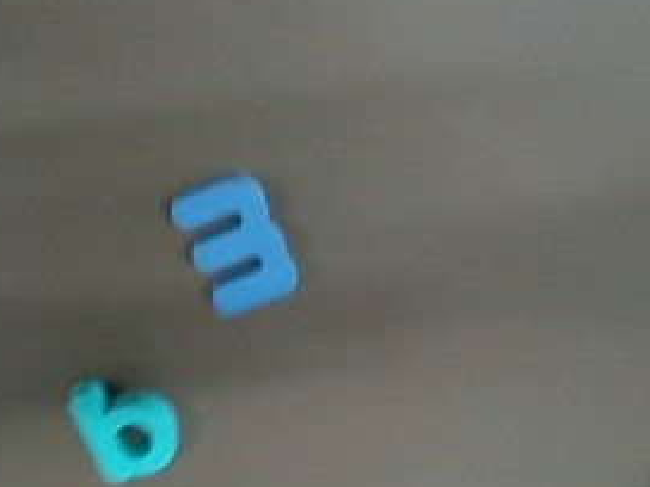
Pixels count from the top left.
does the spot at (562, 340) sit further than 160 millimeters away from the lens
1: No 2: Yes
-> 2
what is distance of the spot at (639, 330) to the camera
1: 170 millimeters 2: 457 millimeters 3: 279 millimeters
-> 3
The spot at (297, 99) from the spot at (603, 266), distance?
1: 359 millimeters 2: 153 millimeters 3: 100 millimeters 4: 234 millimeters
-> 3
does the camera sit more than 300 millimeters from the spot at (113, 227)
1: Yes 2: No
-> 2
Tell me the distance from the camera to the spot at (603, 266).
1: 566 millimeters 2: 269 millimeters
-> 2
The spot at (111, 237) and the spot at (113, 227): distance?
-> 3 millimeters
